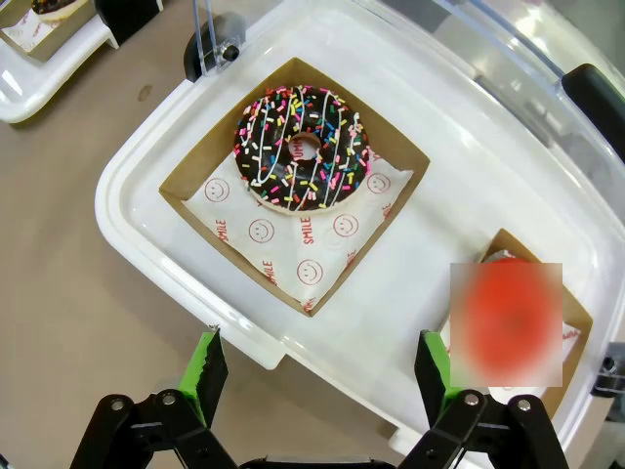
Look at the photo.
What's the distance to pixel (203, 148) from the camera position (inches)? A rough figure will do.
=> 9 in
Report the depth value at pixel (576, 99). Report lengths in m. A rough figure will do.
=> 0.08 m
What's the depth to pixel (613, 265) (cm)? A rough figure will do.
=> 29 cm
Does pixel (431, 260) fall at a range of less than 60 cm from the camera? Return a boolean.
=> True
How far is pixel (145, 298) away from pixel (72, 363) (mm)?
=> 86 mm
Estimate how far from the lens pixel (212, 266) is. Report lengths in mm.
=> 236 mm
